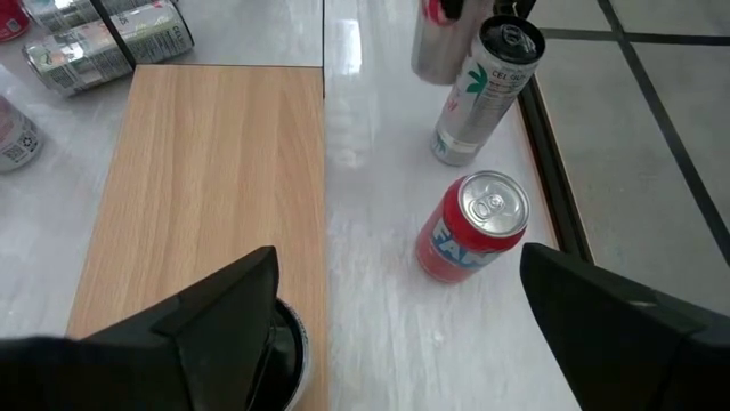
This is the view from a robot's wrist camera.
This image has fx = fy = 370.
[request] If I poke the black lid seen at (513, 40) on its right side, will it slide toward the centre of the photo?
[reply] yes
[request] To centre the black lid in the photo, should the camera be panned left or right?
[reply] right
